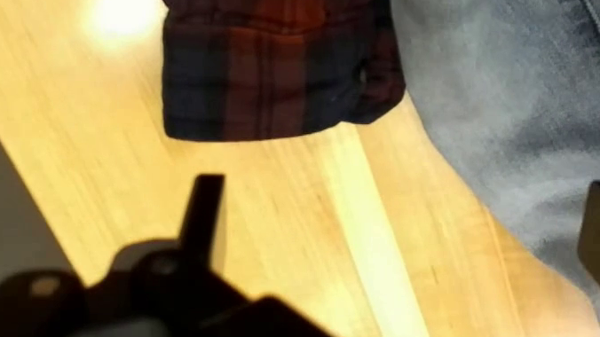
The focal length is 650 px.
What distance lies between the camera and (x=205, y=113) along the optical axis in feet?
1.00

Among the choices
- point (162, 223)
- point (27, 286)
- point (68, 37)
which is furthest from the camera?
point (162, 223)

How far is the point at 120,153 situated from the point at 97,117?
0.03 m

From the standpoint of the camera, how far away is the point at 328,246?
0.38 metres

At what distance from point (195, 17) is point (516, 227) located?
0.19m

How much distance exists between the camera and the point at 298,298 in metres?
0.40

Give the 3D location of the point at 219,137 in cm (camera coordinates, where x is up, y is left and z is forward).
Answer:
(1.5, 3.8, 30.7)

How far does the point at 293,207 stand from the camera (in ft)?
1.21

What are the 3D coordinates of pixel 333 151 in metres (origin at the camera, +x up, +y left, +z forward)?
(0.009, -0.018, 0.348)

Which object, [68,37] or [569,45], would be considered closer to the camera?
[569,45]

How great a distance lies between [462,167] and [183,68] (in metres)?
0.14

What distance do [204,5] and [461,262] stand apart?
0.20 meters

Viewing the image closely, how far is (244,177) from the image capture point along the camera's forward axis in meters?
0.37

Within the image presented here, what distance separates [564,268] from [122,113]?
248mm

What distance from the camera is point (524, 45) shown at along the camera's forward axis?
11.19 inches

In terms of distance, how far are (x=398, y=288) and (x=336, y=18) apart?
0.17m

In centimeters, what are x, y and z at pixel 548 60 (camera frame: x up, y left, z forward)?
(4.8, -11.1, 29.0)

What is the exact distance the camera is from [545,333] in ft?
1.26

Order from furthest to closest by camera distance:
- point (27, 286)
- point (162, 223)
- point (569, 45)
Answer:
point (162, 223), point (569, 45), point (27, 286)

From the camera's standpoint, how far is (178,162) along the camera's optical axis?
36.8cm

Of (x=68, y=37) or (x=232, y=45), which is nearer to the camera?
(x=232, y=45)

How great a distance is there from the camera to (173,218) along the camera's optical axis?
38.9 cm
